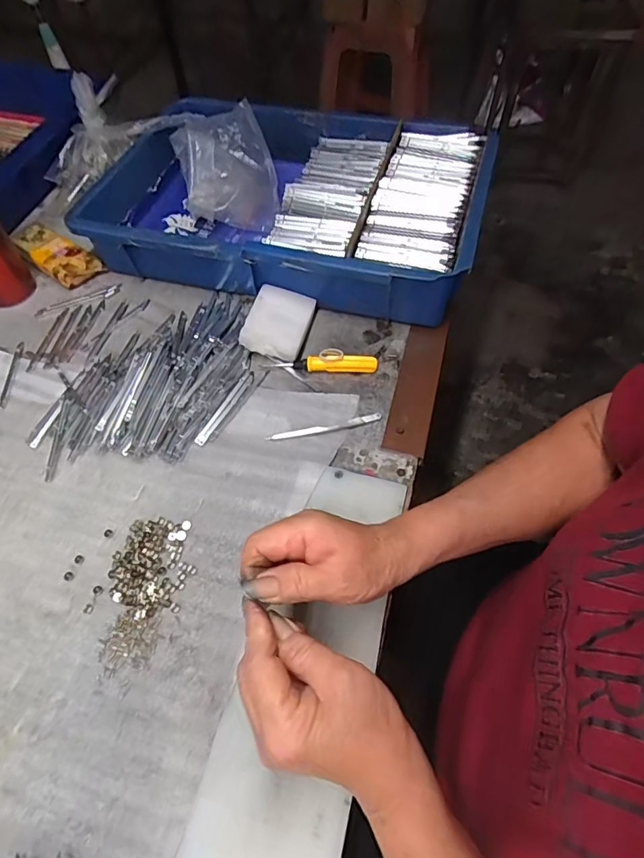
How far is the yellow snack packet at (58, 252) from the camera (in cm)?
58.7
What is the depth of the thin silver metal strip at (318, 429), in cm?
45.5
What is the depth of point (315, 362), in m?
0.482
